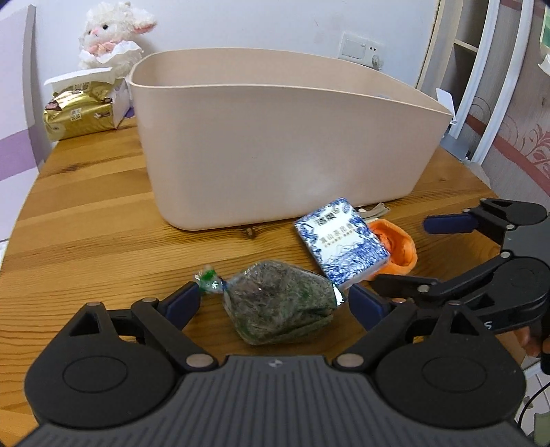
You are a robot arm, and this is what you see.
How much larger is the depth of the spot at (165,46) than that of the spot at (265,203)?
[1] 16 cm
[2] 24 cm
2
How far away does the spot at (185,141) sit from the point where this was shot?
[1] 13 cm
[2] 4 cm
[3] 24 cm
[4] 7 cm
1
When you look at this photo, can you tell me which of the two, the spot at (187,88) or the spot at (78,299), is positioned farther away from the camera that took it?
[1] the spot at (78,299)
[2] the spot at (187,88)
1
